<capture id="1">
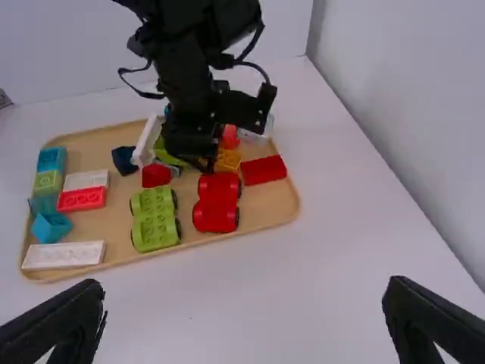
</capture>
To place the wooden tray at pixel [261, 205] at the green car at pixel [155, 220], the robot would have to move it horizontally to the left in the image.
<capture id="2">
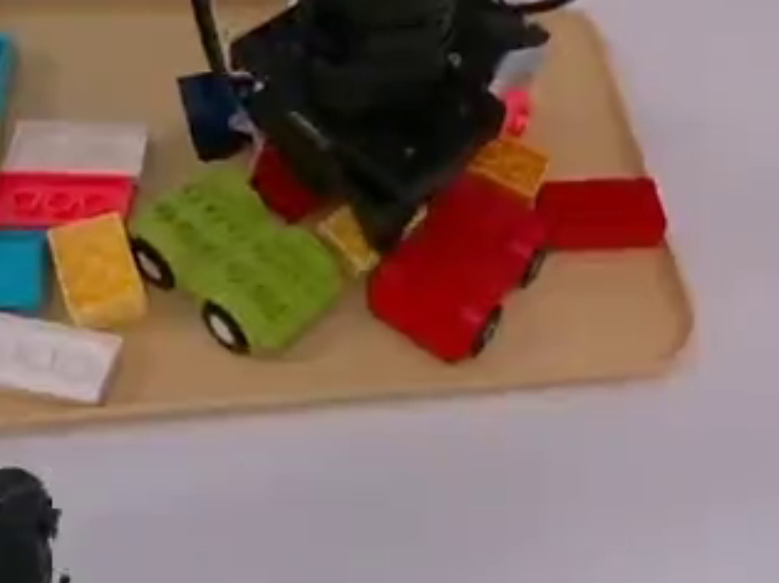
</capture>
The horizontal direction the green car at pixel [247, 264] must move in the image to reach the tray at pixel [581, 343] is right.
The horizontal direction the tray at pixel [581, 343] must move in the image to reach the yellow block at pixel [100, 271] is left.
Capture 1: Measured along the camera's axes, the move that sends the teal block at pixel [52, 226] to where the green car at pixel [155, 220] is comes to 13 cm to the right, 1 cm up and 1 cm forward.
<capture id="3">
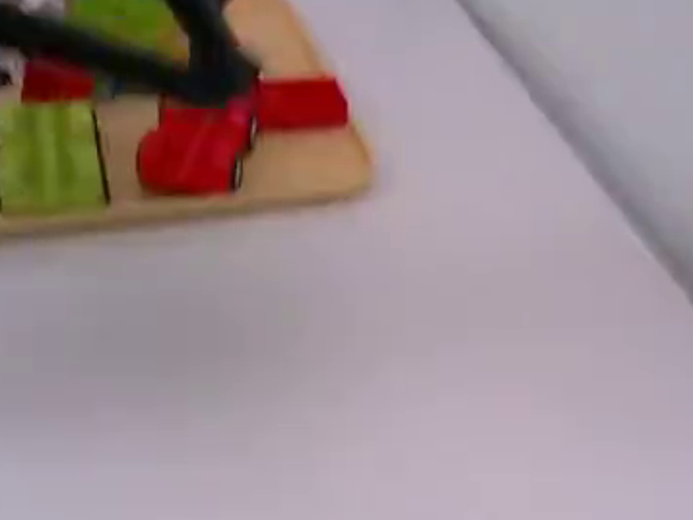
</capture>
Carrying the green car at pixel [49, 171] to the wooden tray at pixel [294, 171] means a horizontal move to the right in the frame.
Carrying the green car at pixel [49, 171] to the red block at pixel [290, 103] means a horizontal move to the right in the frame.
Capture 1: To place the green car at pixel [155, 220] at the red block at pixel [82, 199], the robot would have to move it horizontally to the left in the image.
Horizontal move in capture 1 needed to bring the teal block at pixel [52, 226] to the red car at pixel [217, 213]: right.
